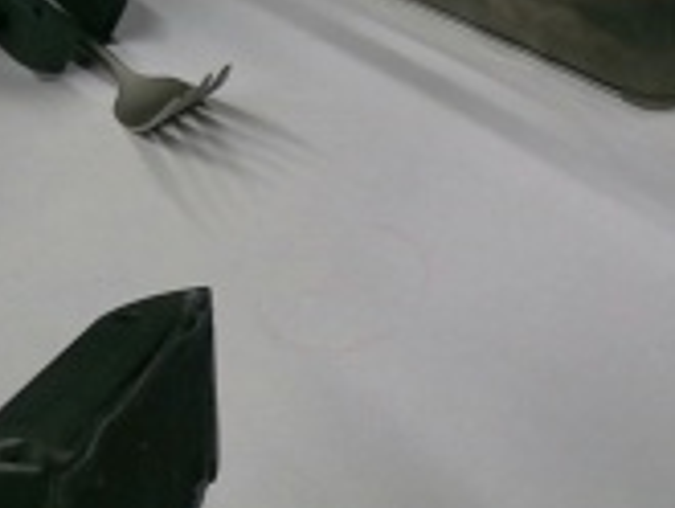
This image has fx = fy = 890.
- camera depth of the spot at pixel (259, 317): 200 mm
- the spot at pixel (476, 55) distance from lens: 255 mm
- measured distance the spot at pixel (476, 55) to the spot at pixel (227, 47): 80 mm
